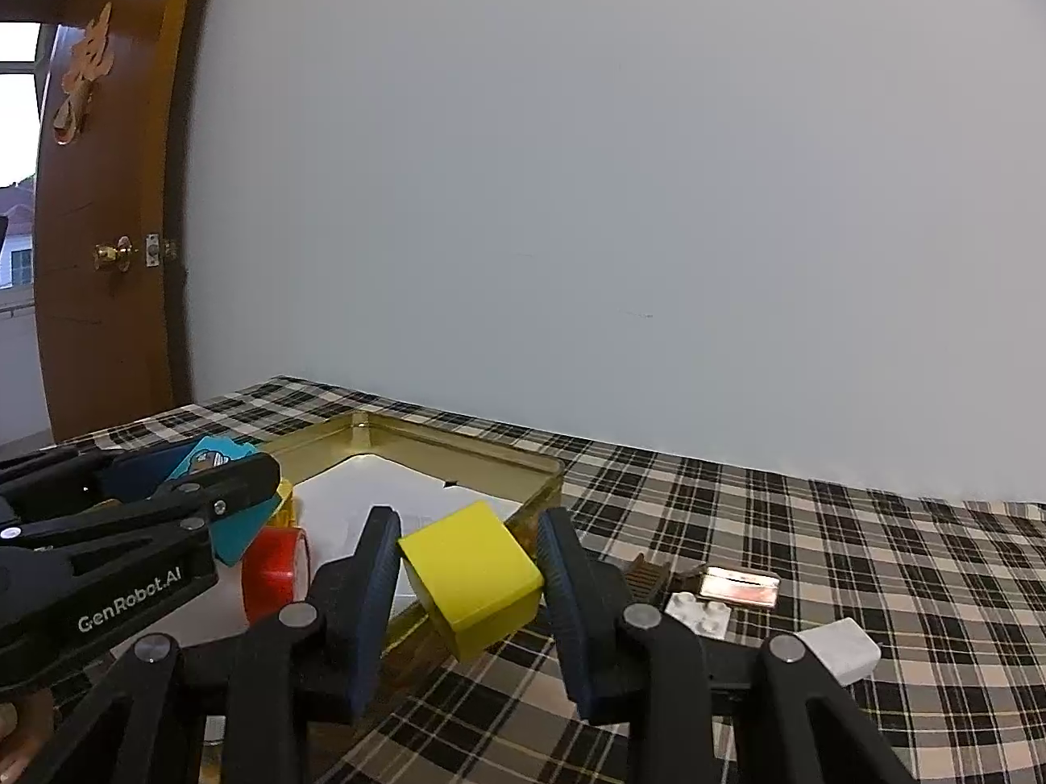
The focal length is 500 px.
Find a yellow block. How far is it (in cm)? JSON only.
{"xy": [472, 584], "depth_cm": 9.8}
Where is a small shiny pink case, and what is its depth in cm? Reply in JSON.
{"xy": [738, 586], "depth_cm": 18.7}
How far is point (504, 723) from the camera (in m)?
0.174
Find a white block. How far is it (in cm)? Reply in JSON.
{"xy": [843, 649], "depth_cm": 16.5}
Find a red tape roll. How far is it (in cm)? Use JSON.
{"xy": [275, 568], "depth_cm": 20.2}
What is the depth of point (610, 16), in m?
0.382
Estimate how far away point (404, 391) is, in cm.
61.3
